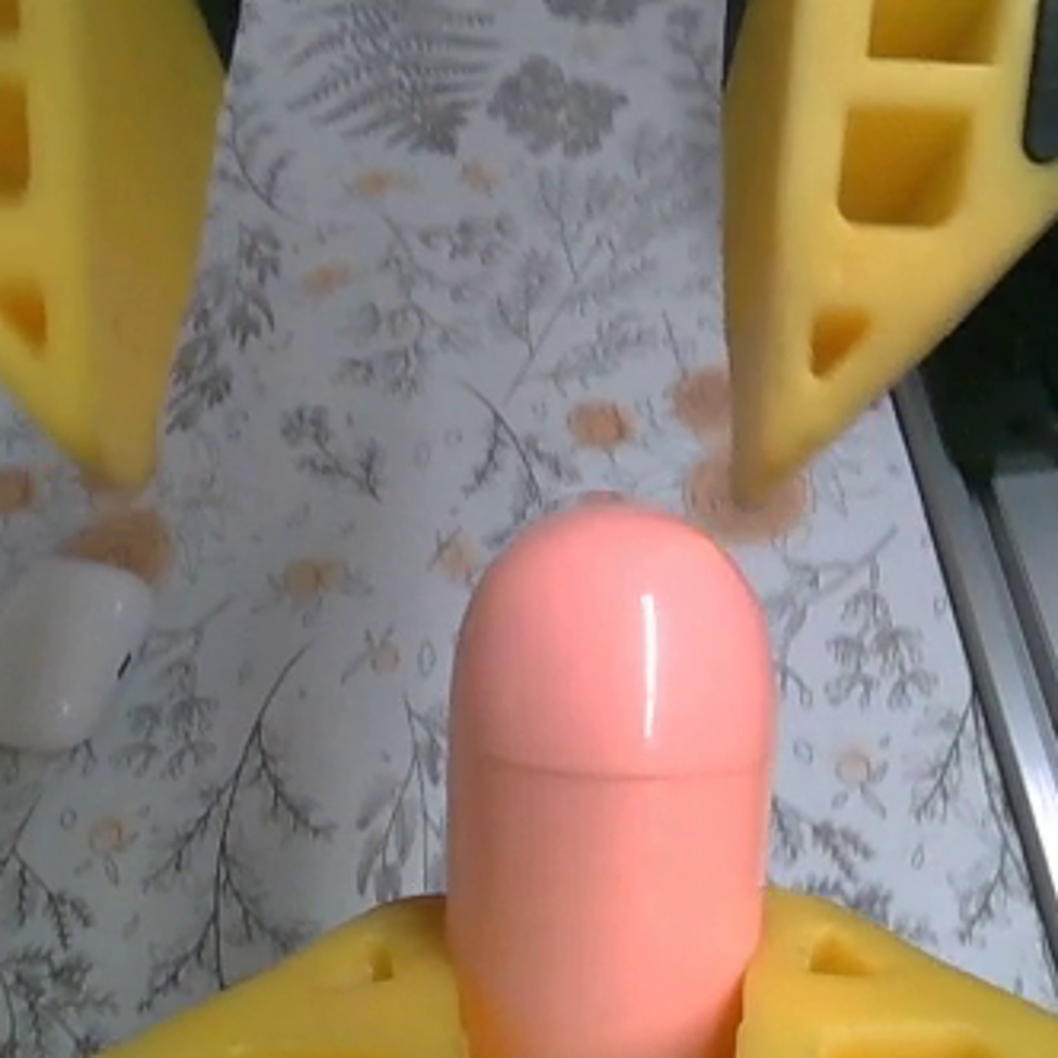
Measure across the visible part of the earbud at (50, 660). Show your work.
Physical size: about 5.7 cm
Edge pixels: (5, 745), (102, 565)
Size in the image = sqrt((102 - 5)^2 + (745 - 565)^2) = 204 px
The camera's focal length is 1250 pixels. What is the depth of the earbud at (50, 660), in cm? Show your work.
Distance from the camera = focal length * physical size / size in the image = 1250 * 5.7 / 204 = 34.9 cm
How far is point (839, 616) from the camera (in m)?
0.356
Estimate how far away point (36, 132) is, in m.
0.100
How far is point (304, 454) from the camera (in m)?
0.417
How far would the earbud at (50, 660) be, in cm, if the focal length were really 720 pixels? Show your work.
Distance from the camera = focal length * physical size / size in the image = 720 * 5.7 / 204 = 20.1 cm
